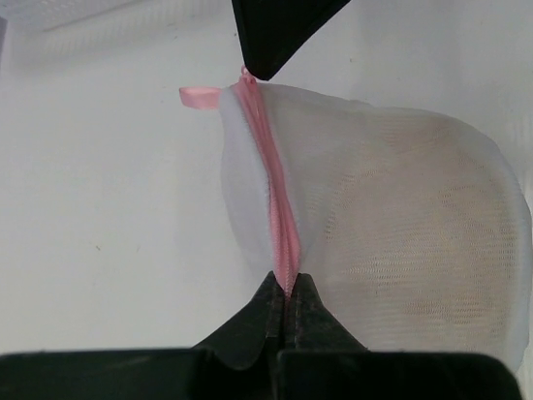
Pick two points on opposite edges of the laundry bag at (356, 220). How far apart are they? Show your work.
True size: about 25.5 cm
Edge pixels: (223, 191), (531, 259)
Apparent size = sqrt((531 - 223)^2 + (259 - 191)^2) = 315 px
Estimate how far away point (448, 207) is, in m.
0.276
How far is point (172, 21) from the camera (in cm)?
40.9
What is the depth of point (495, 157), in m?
0.287
